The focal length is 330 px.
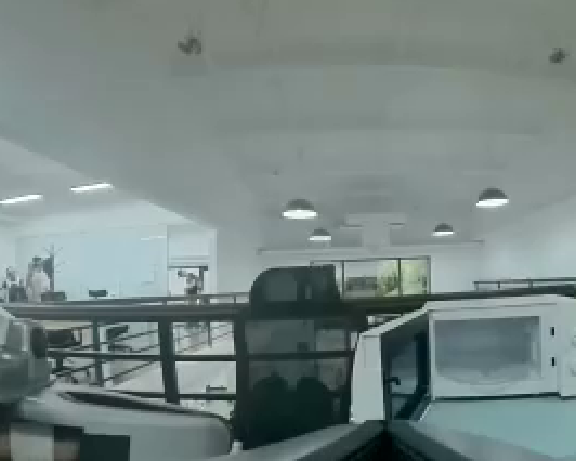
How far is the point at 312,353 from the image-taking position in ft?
3.53

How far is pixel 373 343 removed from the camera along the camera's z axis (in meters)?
0.47

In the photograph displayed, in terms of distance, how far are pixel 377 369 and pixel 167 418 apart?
1.301 feet

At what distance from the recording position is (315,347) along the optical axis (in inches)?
42.41

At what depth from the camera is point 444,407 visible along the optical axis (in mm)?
657

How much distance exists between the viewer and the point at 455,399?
27.33 inches

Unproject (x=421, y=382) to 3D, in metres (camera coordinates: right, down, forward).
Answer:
(0.305, 0.366, 0.689)

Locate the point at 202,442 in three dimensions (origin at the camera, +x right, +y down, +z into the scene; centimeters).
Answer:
(-4.3, 9.3, 13.5)

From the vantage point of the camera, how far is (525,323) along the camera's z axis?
2.151ft

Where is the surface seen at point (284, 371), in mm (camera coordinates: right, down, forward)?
(-28, 486, 1102)

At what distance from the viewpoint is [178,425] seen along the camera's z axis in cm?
13.1

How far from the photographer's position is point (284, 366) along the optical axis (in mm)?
1105

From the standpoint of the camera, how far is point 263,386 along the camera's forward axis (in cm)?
112.0
